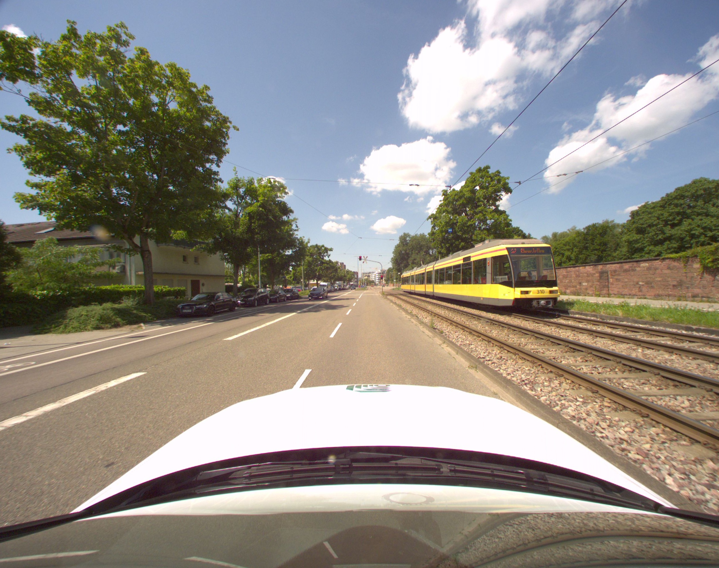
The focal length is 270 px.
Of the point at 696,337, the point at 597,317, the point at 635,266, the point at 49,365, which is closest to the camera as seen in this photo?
the point at 49,365

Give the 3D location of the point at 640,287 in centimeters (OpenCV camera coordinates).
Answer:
(1468, 25, 1434)

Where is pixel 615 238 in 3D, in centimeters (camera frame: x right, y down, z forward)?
(6373, -1109, 6826)

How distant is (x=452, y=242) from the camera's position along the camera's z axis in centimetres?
3487

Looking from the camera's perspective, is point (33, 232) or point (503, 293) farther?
point (33, 232)

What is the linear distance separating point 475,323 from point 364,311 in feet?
21.2

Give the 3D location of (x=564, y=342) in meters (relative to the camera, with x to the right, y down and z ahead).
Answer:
(4.77, 1.42, 6.41)

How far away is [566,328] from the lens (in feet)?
27.7

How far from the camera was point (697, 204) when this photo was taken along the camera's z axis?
43770 mm

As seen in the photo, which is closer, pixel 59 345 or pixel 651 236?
pixel 59 345

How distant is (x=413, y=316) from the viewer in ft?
38.1

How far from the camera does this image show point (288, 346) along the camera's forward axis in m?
6.73

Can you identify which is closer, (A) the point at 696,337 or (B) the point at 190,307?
(A) the point at 696,337

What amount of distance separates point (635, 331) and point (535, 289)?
3228 millimetres

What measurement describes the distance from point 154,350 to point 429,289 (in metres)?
22.0

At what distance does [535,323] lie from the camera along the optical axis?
994 cm

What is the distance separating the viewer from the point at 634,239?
1971 inches

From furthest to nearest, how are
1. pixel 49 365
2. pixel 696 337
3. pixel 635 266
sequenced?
pixel 635 266, pixel 696 337, pixel 49 365

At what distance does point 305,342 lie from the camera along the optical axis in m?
7.20

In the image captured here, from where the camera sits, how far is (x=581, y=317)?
985 centimetres

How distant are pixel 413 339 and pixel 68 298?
18962 mm

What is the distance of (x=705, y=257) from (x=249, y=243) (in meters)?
31.2

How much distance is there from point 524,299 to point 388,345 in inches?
308
